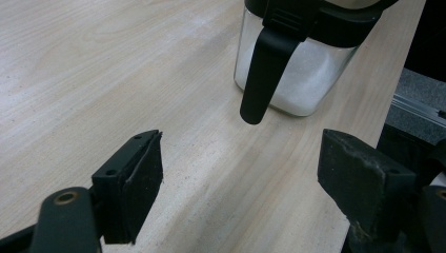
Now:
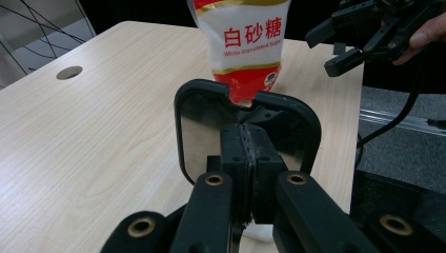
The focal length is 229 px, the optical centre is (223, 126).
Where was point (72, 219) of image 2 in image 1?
[75, 47]
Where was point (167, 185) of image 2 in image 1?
[190, 42]
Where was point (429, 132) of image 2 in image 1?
[436, 122]
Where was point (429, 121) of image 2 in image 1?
[440, 113]
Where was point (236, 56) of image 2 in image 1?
out of view
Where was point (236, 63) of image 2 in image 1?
out of view
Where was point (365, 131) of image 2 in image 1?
hidden
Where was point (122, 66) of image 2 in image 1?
out of view
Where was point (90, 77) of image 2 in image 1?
out of view
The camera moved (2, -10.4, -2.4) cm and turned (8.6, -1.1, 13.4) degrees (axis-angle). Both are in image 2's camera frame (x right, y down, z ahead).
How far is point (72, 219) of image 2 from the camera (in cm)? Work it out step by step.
In image 1: (75, 47)
Lens distortion: small
Without the rotation = (75, 47) rotated by (-8.6, 1.1, -13.4) degrees = (75, 118)
Shift in y = 118 - 219 = -101 px
Pixels from centre = 118 - 126 = -8 px
Depth = (focal length * move down - pixels from centre * move ahead) / shift = (229 * (-10.4) - (-8) * (-2.4)) / (-101) = (-2381.6 - 19.2) / (-101) = -2400.8 / (-101) = 23.8 cm
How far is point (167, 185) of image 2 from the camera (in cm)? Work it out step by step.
In image 1: (190, 42)
Lens distortion: small
Without the rotation = (190, 42) rotated by (-8.6, 1.1, -13.4) degrees = (182, 88)
Shift in y = 88 - 185 = -97 px
Pixels from centre = 88 - 126 = -38 px
Depth = (focal length * move down - pixels from centre * move ahead) / shift = (229 * (-10.4) - (-38) * (-2.4)) / (-97) = (-2381.6 - 91.2) / (-97) = -2472.8 / (-97) = 25.5 cm
